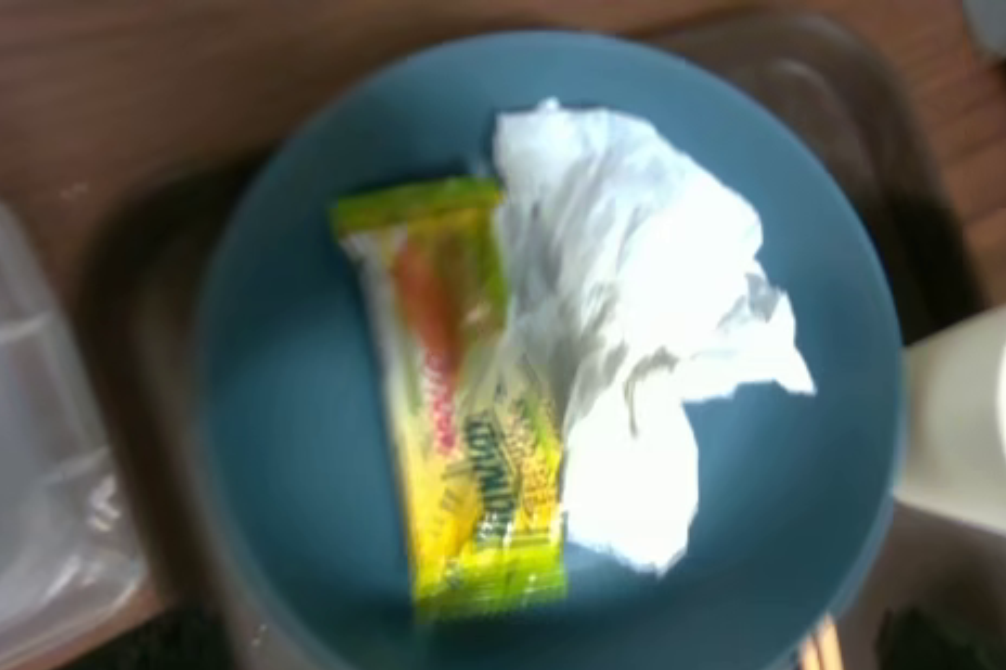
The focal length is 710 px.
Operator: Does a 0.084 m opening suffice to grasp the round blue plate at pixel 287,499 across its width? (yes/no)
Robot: no
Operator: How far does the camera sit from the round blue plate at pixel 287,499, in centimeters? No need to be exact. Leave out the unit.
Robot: 20
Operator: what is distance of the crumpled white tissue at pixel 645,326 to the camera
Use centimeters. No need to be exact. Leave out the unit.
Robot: 21
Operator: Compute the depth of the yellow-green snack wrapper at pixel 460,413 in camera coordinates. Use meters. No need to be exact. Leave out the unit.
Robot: 0.21
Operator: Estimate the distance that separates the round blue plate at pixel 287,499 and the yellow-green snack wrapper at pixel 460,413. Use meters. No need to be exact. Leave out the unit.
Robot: 0.06
